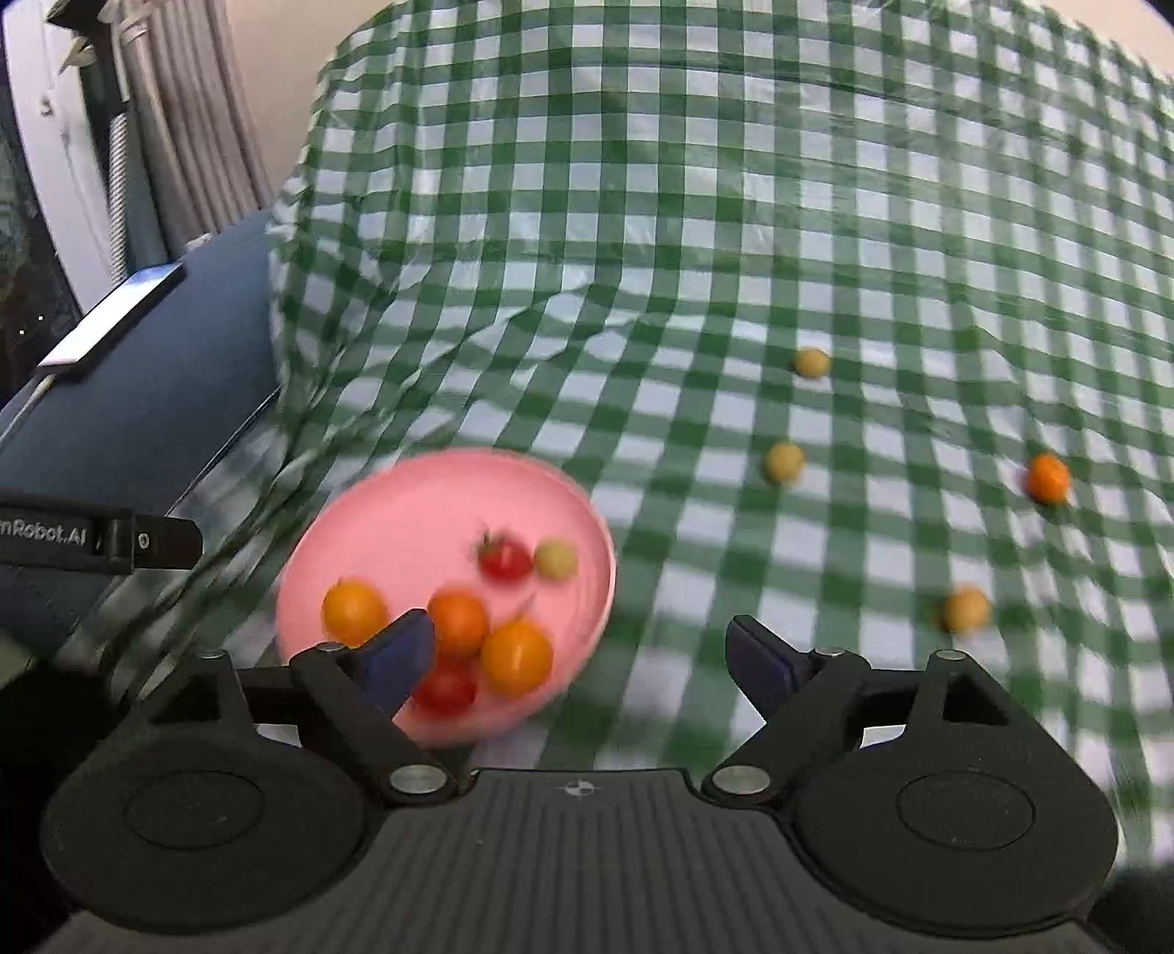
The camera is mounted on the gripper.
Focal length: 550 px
Query: Quick check: width of the red tomato?
Result: 1.3 in
Query: Length of the straight line joining the pink plate at [441, 507] and the green checked cloth at [661, 221]?
Result: 14.8 in
Query: between the pink plate and the green checked cloth which is further from camera
Result: the green checked cloth
